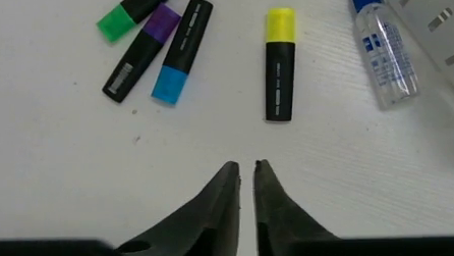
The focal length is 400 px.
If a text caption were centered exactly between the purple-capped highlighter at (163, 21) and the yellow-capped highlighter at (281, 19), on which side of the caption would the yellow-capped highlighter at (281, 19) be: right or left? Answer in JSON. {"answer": "right"}
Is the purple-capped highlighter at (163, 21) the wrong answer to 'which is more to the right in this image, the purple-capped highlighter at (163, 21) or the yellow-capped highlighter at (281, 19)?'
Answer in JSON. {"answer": "yes"}
